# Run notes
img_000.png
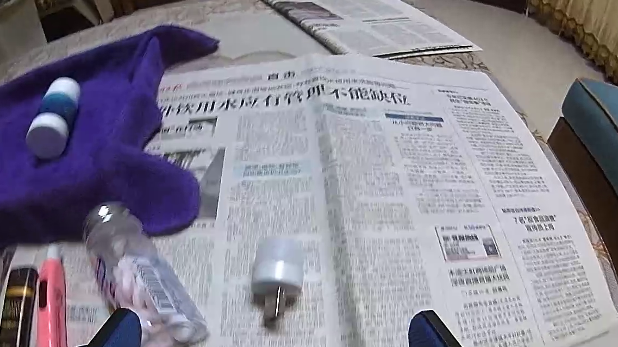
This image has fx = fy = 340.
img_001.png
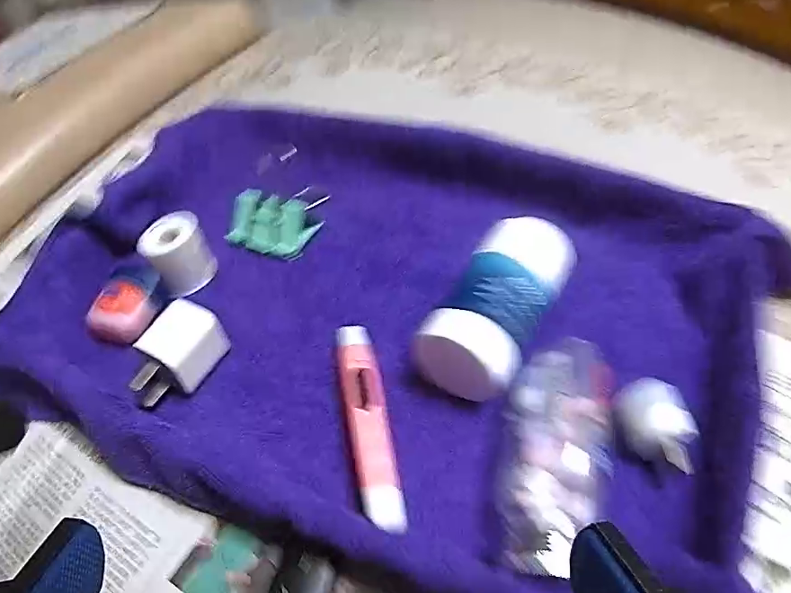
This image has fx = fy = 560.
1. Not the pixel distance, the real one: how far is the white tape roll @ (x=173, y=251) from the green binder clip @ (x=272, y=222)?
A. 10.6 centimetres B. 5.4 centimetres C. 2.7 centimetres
B
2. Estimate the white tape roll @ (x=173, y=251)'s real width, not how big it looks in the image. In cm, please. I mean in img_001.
3.0 centimetres
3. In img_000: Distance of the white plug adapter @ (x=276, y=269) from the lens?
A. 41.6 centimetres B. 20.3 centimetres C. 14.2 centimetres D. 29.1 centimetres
C
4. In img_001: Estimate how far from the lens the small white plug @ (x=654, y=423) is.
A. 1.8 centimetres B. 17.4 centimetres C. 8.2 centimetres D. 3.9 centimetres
B
